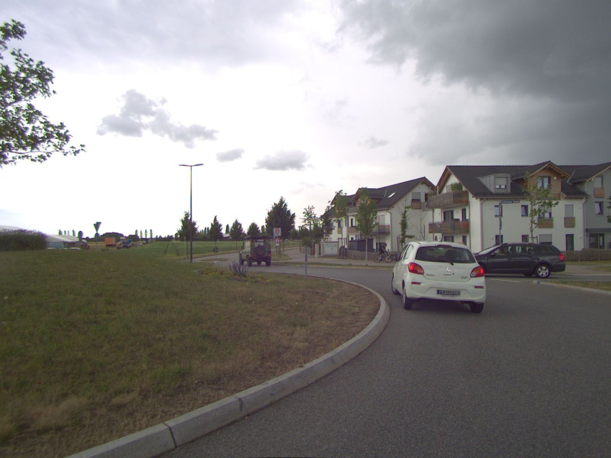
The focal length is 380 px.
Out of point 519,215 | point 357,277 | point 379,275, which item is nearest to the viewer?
point 357,277

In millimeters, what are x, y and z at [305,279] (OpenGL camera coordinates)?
(-15, -1483, -11406)

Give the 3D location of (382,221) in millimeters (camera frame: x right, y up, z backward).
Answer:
(9936, 999, -49865)

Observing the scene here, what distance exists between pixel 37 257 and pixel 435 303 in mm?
8292

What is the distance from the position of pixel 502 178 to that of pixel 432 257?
36546mm

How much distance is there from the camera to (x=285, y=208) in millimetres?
43533

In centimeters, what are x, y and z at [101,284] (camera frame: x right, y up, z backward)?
(-343, -90, -616)

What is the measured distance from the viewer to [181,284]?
7.22 metres

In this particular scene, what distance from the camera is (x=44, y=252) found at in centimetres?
826

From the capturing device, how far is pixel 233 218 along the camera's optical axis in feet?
247

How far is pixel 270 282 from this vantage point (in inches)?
369

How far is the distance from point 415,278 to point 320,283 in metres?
3.89

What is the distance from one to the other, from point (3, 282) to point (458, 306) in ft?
26.4

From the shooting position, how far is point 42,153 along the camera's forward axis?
41.0ft

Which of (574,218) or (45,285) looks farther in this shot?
(574,218)

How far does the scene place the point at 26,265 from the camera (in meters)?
6.76

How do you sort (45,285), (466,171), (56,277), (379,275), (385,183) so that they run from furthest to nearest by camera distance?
(385,183)
(466,171)
(379,275)
(56,277)
(45,285)

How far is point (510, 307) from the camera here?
8.19m

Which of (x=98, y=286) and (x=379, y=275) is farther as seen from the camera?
(x=379, y=275)

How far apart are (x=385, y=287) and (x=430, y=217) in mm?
41214

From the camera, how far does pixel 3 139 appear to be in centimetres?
1039

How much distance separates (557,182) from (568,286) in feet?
110

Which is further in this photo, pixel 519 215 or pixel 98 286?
pixel 519 215
